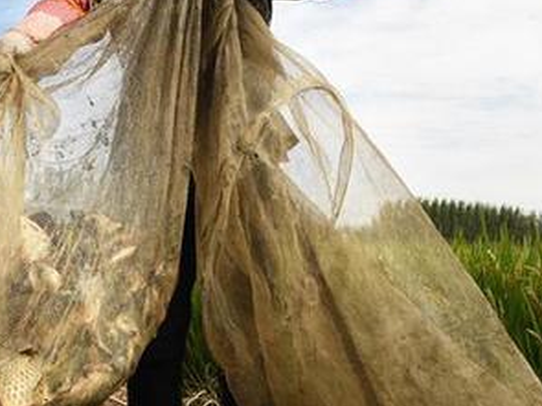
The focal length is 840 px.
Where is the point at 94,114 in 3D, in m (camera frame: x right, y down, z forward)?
(-0.39, -0.20, 1.83)

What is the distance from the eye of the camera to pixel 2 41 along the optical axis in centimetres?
187

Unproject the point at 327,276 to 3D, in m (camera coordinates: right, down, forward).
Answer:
(0.12, 0.16, 1.93)

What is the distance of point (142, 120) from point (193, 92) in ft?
0.47

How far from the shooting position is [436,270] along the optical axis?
2.03 metres

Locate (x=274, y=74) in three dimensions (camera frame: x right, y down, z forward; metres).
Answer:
(0.01, -0.30, 1.98)

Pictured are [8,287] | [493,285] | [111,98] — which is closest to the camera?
[8,287]

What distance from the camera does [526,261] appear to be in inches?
169

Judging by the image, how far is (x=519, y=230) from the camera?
13383 mm

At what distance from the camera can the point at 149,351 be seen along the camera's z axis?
7.09 ft

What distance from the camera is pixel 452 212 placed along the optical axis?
1436cm

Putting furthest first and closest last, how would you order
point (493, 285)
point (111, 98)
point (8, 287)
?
point (493, 285) > point (111, 98) > point (8, 287)

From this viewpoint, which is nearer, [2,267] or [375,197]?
[2,267]

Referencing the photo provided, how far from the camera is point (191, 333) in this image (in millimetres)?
3724

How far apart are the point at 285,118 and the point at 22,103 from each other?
1.98ft

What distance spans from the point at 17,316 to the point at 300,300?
67cm

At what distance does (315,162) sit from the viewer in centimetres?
198

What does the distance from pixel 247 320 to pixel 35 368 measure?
64cm

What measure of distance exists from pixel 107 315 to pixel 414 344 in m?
0.73

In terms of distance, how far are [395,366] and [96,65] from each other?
0.95 metres

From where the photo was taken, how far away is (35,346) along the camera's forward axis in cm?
148

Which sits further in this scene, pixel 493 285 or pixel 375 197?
pixel 493 285

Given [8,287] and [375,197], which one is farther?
[375,197]
